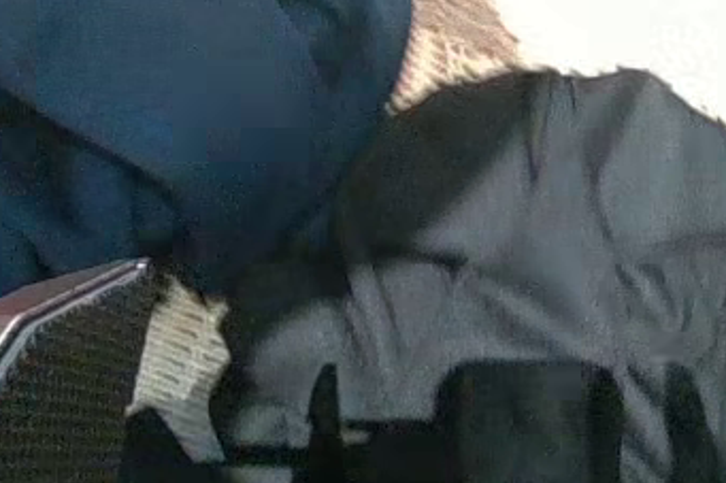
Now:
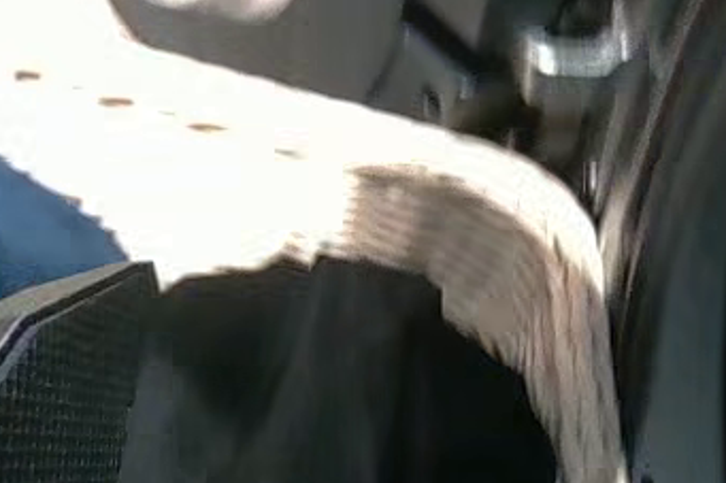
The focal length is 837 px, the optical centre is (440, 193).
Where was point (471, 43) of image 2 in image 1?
out of view
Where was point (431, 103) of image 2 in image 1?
out of view
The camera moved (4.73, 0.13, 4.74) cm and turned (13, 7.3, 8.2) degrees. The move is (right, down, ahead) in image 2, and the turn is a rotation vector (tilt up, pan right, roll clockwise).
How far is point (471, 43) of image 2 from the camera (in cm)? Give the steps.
Match in image 1: out of view, so can't triangulate
Estimated depth ≈ 19.7 cm
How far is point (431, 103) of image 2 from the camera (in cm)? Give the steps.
Match in image 1: out of view, so can't triangulate
Estimated depth ≈ 21.6 cm
